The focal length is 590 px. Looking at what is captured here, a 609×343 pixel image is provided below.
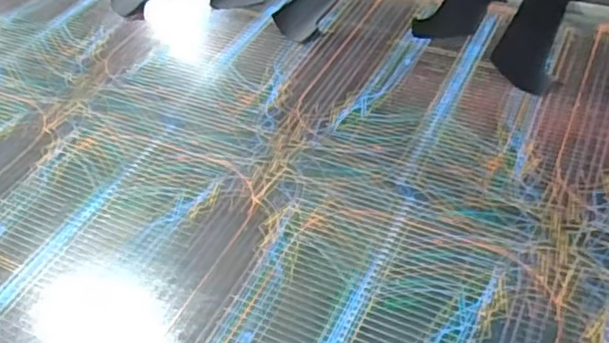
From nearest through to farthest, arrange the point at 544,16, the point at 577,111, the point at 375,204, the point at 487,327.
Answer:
the point at 487,327, the point at 375,204, the point at 577,111, the point at 544,16

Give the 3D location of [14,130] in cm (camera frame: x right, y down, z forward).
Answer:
(-43.9, -6.2, 86.6)

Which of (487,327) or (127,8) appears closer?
(487,327)

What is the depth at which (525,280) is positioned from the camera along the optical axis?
667 mm

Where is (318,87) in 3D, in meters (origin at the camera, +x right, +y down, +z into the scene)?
(0.020, -0.128, 0.929)

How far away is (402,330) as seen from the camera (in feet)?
2.057

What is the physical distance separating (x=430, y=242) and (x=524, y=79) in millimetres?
357

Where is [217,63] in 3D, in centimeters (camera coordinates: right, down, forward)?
(-14.5, -17.7, 98.1)

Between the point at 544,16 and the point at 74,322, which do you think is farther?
the point at 544,16

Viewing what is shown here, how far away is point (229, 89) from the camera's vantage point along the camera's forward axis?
93.2 centimetres

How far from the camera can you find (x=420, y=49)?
0.988 metres

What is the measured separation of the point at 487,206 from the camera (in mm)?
748

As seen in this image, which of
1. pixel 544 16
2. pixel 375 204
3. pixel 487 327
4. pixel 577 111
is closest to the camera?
pixel 487 327

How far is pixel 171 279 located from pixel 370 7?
637mm

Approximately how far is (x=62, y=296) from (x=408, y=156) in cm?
48.4

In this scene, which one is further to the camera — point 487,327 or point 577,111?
point 577,111

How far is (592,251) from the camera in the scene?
69.3 centimetres

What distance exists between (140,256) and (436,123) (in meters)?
0.455

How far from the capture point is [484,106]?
882mm

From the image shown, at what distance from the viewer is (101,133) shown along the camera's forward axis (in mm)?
857

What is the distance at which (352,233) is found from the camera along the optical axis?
0.721 meters

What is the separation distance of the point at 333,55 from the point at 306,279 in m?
0.439

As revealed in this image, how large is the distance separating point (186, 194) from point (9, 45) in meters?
0.513
